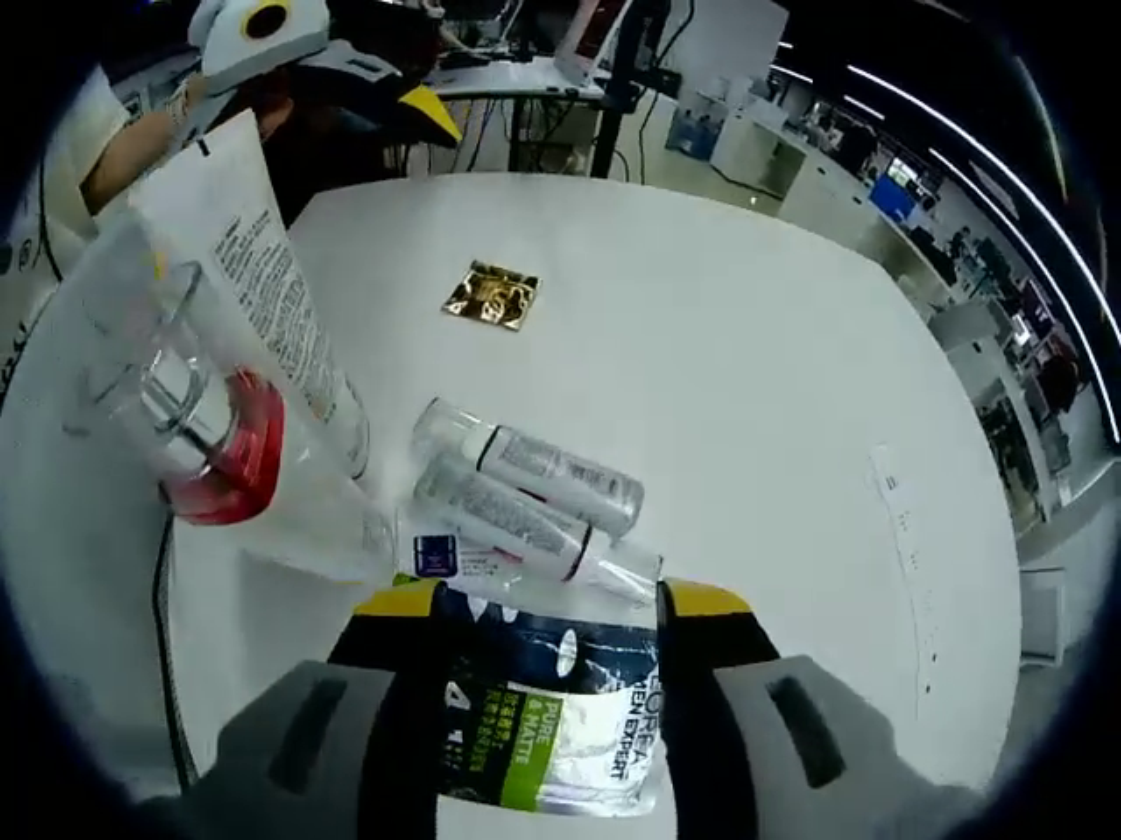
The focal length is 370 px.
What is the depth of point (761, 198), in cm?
251.3
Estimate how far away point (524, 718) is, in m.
0.135
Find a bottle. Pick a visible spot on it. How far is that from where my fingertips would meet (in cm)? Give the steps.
Where the fingertips would meet: pixel (586, 571), depth ≈ 12.8 cm
Bottle: pixel (582, 489), depth ≈ 17.6 cm
Ahead = object depth - fingertip depth = 17.6 - 12.8 = 4.8 cm
Right of the fingertips ≈ 0.2 cm
Down from the fingertips ≈ -2.2 cm
Total distance = sqrt(ahead^2 + right^2 + down^2) = sqrt(4.8^2 + 0.2^2 + (-2.2)^2) = 5.3 cm
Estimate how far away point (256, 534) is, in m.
0.072
